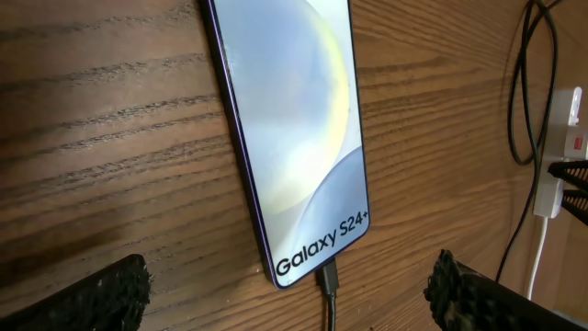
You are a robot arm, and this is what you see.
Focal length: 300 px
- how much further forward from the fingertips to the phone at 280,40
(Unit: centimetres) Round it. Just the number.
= 7
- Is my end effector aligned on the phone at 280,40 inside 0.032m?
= no
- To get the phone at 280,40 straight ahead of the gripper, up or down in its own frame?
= up
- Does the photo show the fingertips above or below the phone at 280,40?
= below
